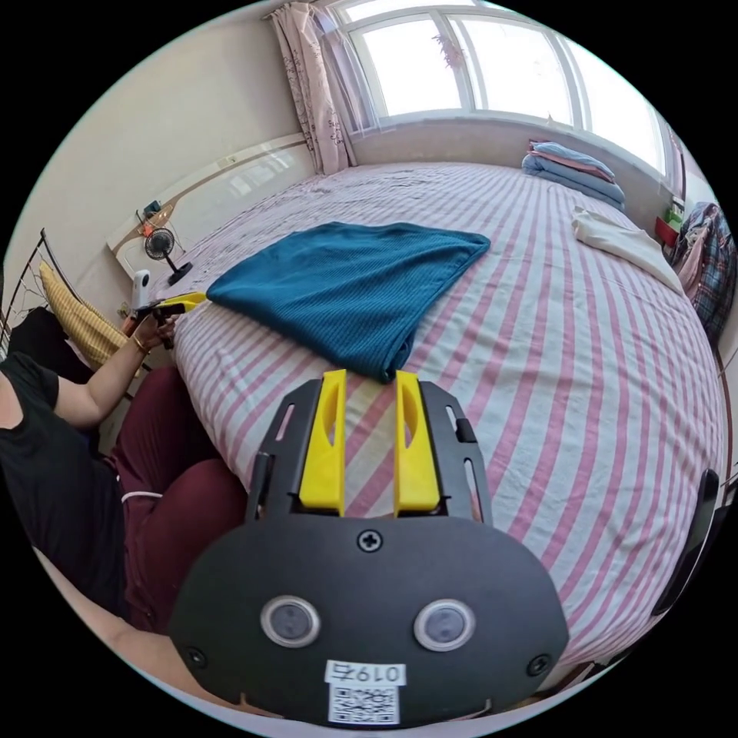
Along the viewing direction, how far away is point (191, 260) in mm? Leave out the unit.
1061

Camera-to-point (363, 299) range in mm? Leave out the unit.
307

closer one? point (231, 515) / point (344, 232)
point (231, 515)

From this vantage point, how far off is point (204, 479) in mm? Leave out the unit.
246

